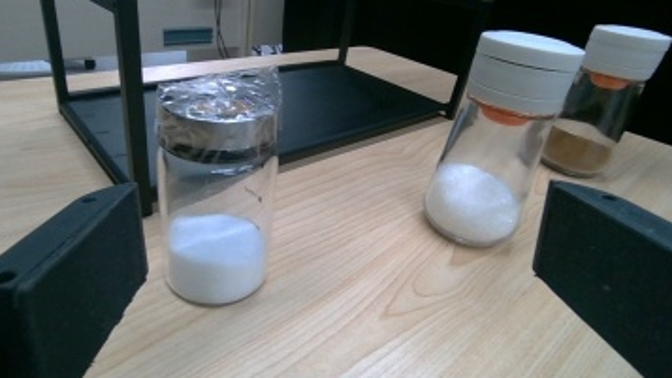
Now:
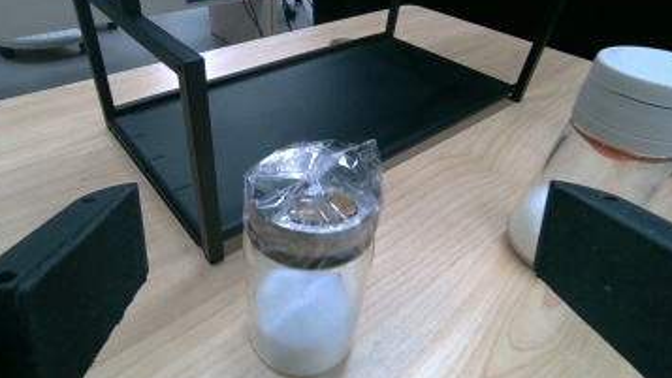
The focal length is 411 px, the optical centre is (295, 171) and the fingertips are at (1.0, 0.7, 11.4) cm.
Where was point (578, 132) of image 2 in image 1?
[474, 102]
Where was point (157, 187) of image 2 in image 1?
[97, 156]
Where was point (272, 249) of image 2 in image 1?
[173, 142]
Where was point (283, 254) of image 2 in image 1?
[183, 146]
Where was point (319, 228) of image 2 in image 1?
[215, 119]
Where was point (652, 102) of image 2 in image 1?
[524, 63]
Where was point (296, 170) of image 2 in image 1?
[206, 89]
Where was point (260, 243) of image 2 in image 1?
[165, 139]
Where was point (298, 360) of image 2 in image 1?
[207, 286]
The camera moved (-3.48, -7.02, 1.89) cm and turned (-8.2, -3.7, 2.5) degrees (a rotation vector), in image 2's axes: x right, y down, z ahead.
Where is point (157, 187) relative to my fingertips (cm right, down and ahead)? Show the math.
In image 1: (97, 156)
Lens distortion: small
Corrected for the turn = (97, 156) rotated by (8.2, 3.7, -2.5) degrees = (125, 106)
Shift in y = 106 − 187 = -81 px
Pixels from centre = 106 − 171 = -65 px
Depth = (focal length × move down − pixels from centre × move ahead) / shift = (411 × (-7.02) − (-65) × 1.89) / (-81) = (-2885.22 − (-122.85)) / (-81) = -2762.37 / (-81) = 34.1 cm
Right of the camera = (x − centre x) × depth / focal length = (157 − 295) × 34.1 / 411 = -11.4 cm
Down from the camera = (y − centre y) × depth / focal length = (187 − 171) × 34.1 / 411 = 1.3 cm
From the fingertips = (right, down, depth) − fingertips = (-11.4, 1.3, 34.1) − (1.0, 0.7, 11.4) = (-12.4, 0.6, 22.7) cm
Between the fingers? no
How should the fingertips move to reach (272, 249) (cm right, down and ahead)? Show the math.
In image 1: (173, 142)
Lens distortion: small
Corrected for the turn = (173, 142) rotated by (8.2, 3.7, -2.5) degrees = (197, 88)
Shift in y = 88 − 249 = -161 px
Pixels from centre = 88 − 171 = -83 px
Depth = (focal length × move down − pixels from centre × move ahead) / shift = (411 × (-7.02) − (-83) × 1.89) / (-161) = (-2885.22 − (-156.87)) / (-161) = -2728.35 / (-161) = 16.9 cm
Right of the camera = (x − centre x) × depth / focal length = (272 − 295) × 16.9 / 411 = -0.9 cm
Down from the camera = (y − centre y) × depth / focal length = (249 − 171) × 16.9 / 411 = 3.2 cm
From the fingertips = (right, down, depth) − fingertips = (-0.9, 3.2, 16.9) − (1.0, 0.7, 11.4) = (-1.9, 2.5, 5.5) cm
Between the fingers? no
